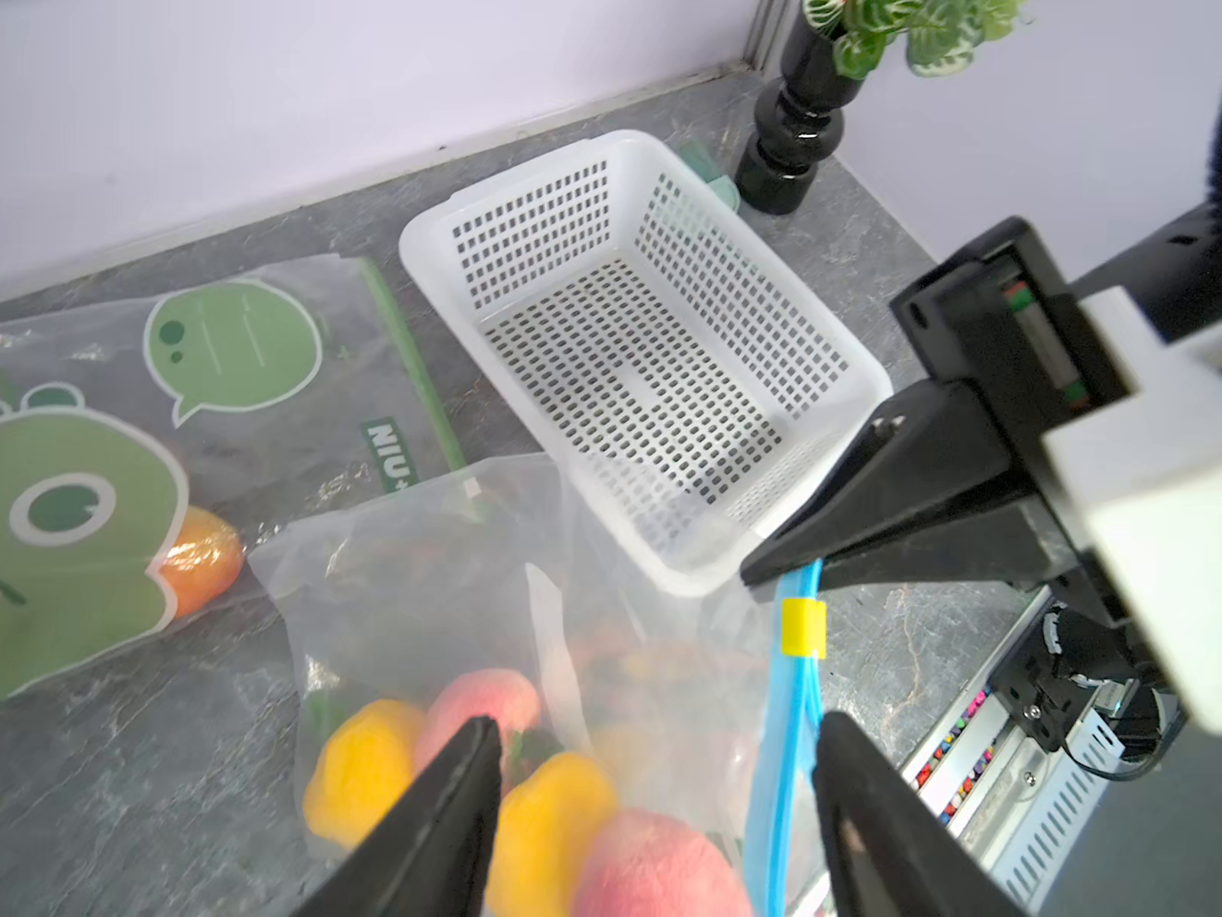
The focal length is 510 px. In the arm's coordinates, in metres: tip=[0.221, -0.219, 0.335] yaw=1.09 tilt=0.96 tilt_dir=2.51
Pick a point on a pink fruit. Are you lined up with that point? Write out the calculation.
Pink fruit: at (486, 695)
Going straight down, the gripper lands at: (560, 736)
Error right in the picture ≈ -0.045 m
Error up in the picture ≈ 0.018 m
Picture right, in the arm's axes = (cos(yaw), sin(yaw)) = (cos(1.09), sin(1.09)) = (0.462, 0.887)
Picture up, in the arm's axes = (-sin(yaw), cos(yaw)) = (-0.887, 0.462)
Move = error right × picture right + error up × picture up = -0.045 × (0.462, 0.887) + 0.018 × (-0.887, 0.462) = (-0.037, -0.032) m
New position = tip + move = (0.221, -0.219) + (-0.037, -0.032) = (0.184, -0.251) m
Distance to move = √((-0.037)² + (-0.032)²) = 0.049 m
Lined up (within 0.02 m)? 0.049 ≥ 0.02, so no
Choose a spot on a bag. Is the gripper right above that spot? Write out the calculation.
Bag: at (125, 437)
Going straight down, the gripper lands at: (560, 736)
Error right in the picture ≈ -0.296 m
Error up in the picture ≈ 0.164 m
Picture right, in the arm's axes = (cos(yaw), sin(yaw)) = (cos(1.09), sin(1.09)) = (0.462, 0.887)
Picture up, in the arm's axes = (-sin(yaw), cos(yaw)) = (-0.887, 0.462)
Move = error right × picture right + error up × picture up = -0.296 × (0.462, 0.887) + 0.164 × (-0.887, 0.462) = (-0.282, -0.187) m
New position = tip + move = (0.221, -0.219) + (-0.282, -0.187) = (-0.061, -0.406) m
Distance to move = √((-0.282)² + (-0.187)²) = 0.338 m
Lined up (within 0.02 m)? 0.338 ≥ 0.02, so no
